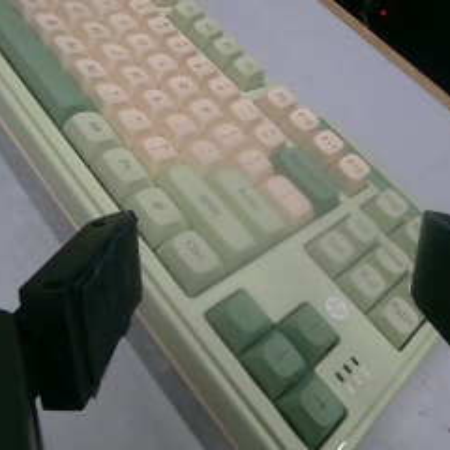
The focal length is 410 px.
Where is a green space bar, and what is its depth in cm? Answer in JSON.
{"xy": [59, 96], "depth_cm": 17.5}
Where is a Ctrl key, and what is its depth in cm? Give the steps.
Location: (192, 261)
Endpoints: (175, 239), (209, 285)
Apparent size = √((209 − 175)² + (285 − 239)²) = 57 px
Real size ≈ 2.1 cm
Depth = focal length × real size ÷ apparent size = 410 × 2.1 ÷ 57 = 15.1 cm
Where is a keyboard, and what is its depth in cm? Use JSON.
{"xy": [152, 122], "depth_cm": 19.0}
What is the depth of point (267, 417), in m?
0.130
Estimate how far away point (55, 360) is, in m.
0.066
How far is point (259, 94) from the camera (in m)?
0.234
